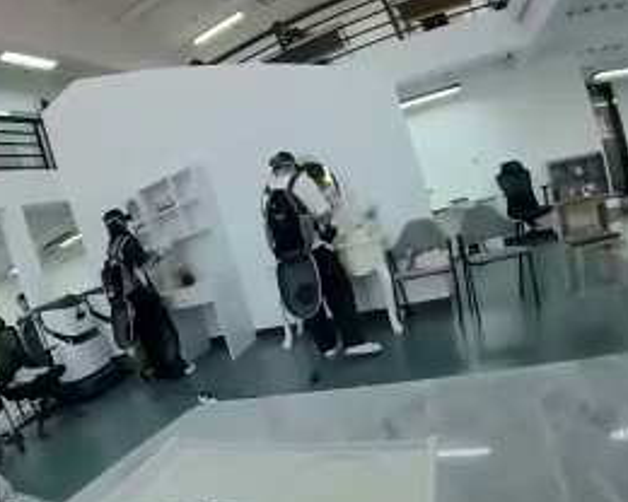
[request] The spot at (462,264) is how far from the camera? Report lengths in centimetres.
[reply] 285.8 centimetres or so.
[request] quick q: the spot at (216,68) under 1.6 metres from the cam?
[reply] no
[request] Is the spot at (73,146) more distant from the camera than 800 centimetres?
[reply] no
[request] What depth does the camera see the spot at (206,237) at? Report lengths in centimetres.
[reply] Estimated at 353.4 centimetres.
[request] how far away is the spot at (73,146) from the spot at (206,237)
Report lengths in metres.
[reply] About 2.152 metres, straight-line.
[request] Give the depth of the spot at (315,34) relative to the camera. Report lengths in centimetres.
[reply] About 468.5 centimetres from the camera.
